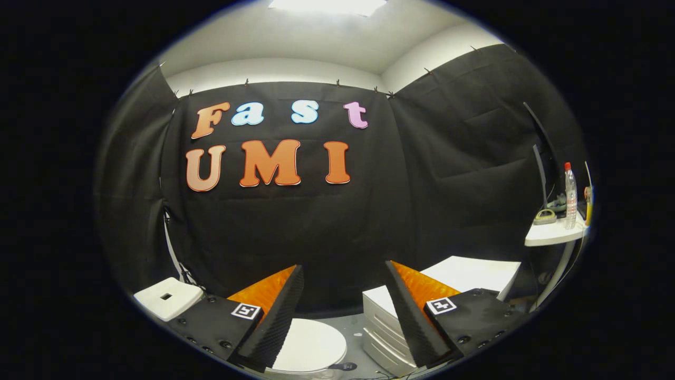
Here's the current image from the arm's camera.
Which is nearer to us in this shot, the larger white box at [475, 275] or the spot at pixel [256, 83]?
(A) the larger white box at [475, 275]
(B) the spot at pixel [256, 83]

A

The spot at pixel [397, 137] is how far from the camera?
(A) 310 millimeters
(B) 508 millimeters
(C) 831 millimeters
(D) 1361 millimeters

D

So how far is the spot at pixel [407, 187] from the larger white box at [475, 275]?
(A) 1492 millimeters
(B) 2255 millimeters
(C) 987 millimeters
(D) 653 millimeters

C

Hey, which is nearer the camera, the spot at pixel [231, 165] or the spot at pixel [329, 92]?
(A) the spot at pixel [329, 92]
(B) the spot at pixel [231, 165]

B

Is the spot at pixel [407, 187] further back in the scene than the spot at pixel [307, 162]?
(A) Yes
(B) No

A

Need depth of the spot at pixel [300, 140] from the camera.
(A) 1763 millimeters
(B) 1074 millimeters

B

Can you measure the spot at pixel [307, 162] to the spot at pixel [231, 165]?
(A) 335 millimeters
(B) 222 millimeters
(C) 505 millimeters
(D) 760 millimeters

C

